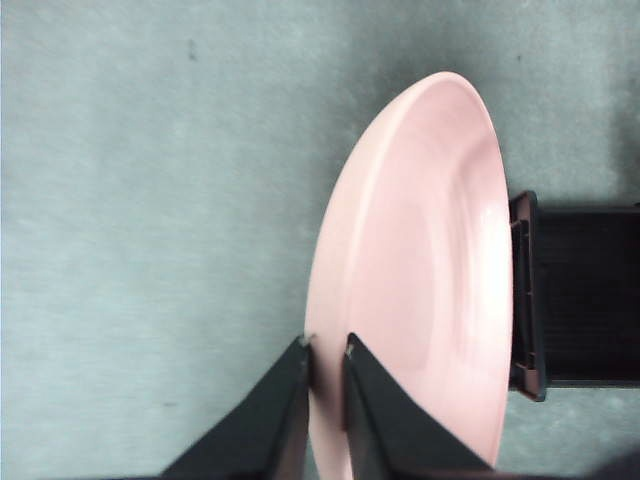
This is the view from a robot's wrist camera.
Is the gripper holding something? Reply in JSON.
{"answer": "yes"}
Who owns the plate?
Can't tell from the photo.
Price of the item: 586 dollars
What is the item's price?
586 dollars
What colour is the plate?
The plate is light pink.
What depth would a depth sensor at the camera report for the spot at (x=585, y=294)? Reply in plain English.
Close to 29.2 centimetres.
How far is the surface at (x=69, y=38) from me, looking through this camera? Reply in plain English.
Roughly 34.6 centimetres from the viewpoint.
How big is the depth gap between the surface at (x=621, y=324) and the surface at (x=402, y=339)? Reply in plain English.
Roughly 11.0 centimetres farther from the camera.
